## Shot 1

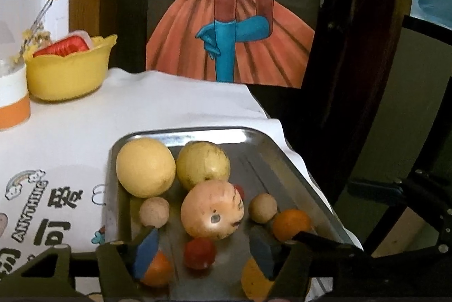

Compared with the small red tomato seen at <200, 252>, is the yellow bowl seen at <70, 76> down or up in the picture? up
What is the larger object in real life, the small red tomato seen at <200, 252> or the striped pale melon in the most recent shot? the striped pale melon
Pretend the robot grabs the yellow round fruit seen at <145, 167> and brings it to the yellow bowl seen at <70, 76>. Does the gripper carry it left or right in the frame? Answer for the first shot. left
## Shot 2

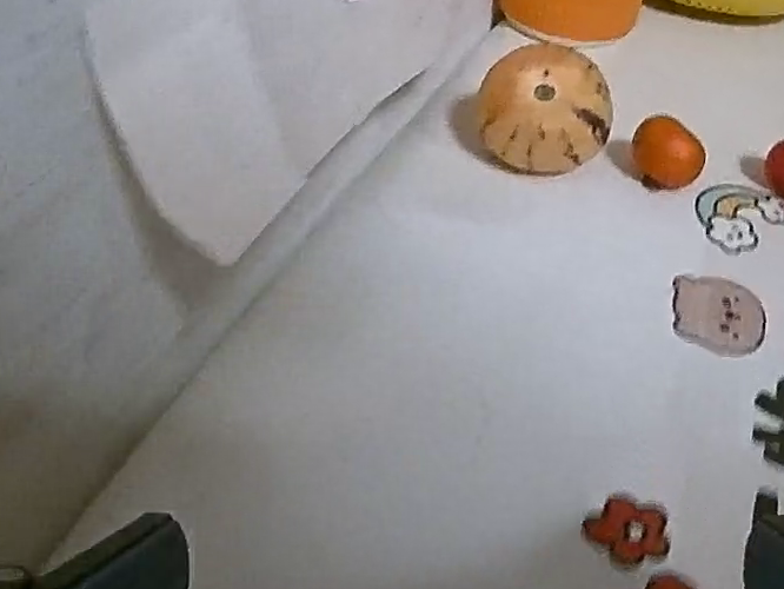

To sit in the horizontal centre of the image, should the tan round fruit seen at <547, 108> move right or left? left
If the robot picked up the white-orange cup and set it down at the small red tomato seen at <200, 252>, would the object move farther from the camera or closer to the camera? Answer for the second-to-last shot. closer
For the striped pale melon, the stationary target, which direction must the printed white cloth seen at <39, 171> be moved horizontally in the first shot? right
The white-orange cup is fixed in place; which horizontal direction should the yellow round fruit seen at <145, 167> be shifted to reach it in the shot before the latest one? left
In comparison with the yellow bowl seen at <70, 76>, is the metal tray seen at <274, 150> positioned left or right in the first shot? right
